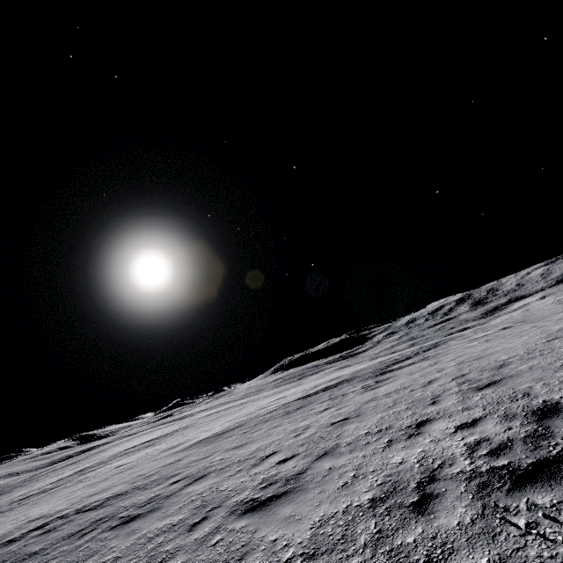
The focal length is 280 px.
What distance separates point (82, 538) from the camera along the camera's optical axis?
6.73 meters

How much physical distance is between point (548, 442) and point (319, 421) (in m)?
6.70

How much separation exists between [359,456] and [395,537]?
2498 millimetres

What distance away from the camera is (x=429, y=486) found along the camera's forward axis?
3723mm

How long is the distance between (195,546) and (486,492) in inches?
169

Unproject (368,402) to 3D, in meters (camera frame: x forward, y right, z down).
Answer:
(9.71, 2.99, 4.17)

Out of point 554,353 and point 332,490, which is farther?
point 554,353

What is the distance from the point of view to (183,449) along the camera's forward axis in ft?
48.6

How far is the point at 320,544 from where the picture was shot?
3.42 m

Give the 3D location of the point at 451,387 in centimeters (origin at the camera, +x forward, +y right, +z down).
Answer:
(778, 470, 293)

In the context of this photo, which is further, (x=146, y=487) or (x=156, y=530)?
(x=146, y=487)

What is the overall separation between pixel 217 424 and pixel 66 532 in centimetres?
1433

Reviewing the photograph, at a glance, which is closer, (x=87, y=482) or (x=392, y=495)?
(x=392, y=495)

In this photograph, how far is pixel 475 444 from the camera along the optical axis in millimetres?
4320

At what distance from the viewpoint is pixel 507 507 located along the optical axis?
2.91m

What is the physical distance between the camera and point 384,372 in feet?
52.5

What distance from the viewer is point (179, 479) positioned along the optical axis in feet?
28.5

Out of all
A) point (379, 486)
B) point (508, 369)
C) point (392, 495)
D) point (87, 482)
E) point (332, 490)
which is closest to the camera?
point (392, 495)

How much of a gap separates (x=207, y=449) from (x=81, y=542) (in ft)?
19.8

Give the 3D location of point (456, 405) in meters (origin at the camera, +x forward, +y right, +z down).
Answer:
(6.24, 3.87, 2.76)

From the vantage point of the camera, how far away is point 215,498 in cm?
607

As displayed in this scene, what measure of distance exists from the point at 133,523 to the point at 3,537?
7925mm

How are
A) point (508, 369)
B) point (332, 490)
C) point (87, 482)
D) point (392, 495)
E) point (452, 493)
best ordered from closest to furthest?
point (452, 493), point (392, 495), point (332, 490), point (508, 369), point (87, 482)
